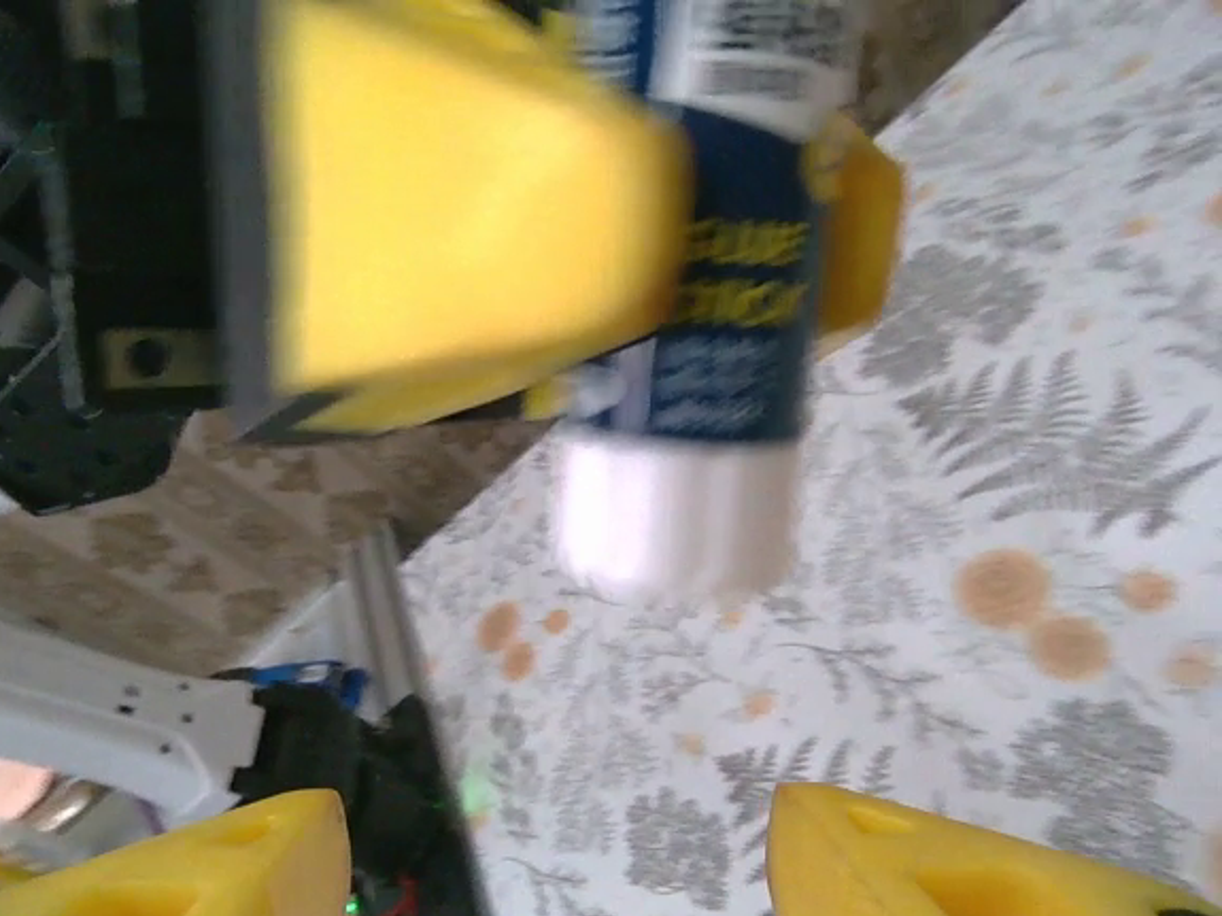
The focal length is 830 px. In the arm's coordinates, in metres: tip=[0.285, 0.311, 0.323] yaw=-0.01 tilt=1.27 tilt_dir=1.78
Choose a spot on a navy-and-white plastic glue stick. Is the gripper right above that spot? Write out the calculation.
Navy-and-white plastic glue stick: pixel (681, 434)
Where the gripper would land: below the picture
Gap right in the picture ≈ 0.035 m
Gap up in the picture ≈ 0.017 m
Picture right, in the arm's axes = (cos(yaw), sin(yaw)) = (cos(-0.01), sin(-0.01)) = (1.000, -0.010)
Picture up, in the arm's axes = (-sin(yaw), cos(yaw)) = (0.010, 1.000)
Move = gap right × picture right + gap up × picture up = 0.035 × (1.000, -0.010) + 0.017 × (0.010, 1.000) = (0.035, 0.017) m
New position = tip + move = (0.285, 0.311) + (0.035, 0.017) = (0.320, 0.328) m
Distance to move = √(0.035² + 0.017²) = 0.039 m
Lined up (within 0.02 m)? 0.039 ≥ 0.02, so no
